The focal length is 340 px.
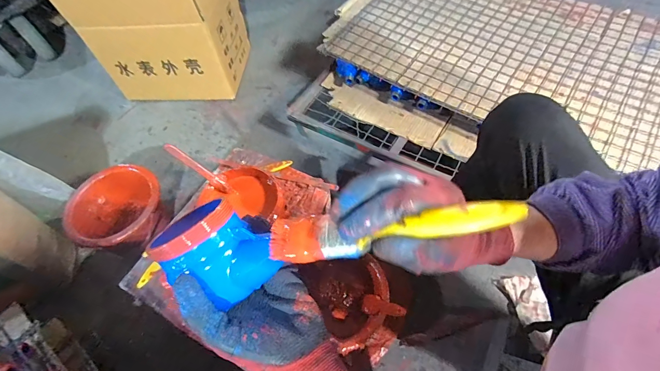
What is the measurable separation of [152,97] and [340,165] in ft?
2.448

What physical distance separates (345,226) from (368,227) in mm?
16

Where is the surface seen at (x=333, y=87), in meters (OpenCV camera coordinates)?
(0.010, -0.304, 1.041)

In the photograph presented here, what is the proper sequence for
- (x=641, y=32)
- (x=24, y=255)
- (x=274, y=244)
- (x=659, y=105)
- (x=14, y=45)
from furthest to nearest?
(x=14, y=45)
(x=641, y=32)
(x=659, y=105)
(x=24, y=255)
(x=274, y=244)

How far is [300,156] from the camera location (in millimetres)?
1056

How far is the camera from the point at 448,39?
1.012m

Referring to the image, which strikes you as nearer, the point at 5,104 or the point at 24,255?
the point at 24,255

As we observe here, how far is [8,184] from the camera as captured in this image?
72.7cm

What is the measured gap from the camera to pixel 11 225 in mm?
732

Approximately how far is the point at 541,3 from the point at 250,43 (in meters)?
1.036

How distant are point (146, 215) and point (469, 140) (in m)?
0.848

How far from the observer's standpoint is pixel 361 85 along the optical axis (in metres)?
1.046

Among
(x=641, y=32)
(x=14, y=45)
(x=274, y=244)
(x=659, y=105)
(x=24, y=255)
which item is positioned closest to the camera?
(x=274, y=244)

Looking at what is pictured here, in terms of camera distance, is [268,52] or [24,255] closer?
[24,255]

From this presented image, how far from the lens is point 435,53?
3.236 ft

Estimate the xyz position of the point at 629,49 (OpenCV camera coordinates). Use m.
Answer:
(0.846, -0.385, 0.952)

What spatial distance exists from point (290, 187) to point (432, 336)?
1.515ft

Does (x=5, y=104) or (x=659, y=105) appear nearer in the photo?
(x=659, y=105)

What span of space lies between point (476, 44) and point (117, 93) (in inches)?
50.72

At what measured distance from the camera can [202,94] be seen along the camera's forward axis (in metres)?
1.209

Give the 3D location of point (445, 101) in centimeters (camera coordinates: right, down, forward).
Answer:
(30.4, -22.2, 88.5)

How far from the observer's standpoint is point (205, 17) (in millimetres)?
957

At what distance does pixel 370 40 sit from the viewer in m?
1.006
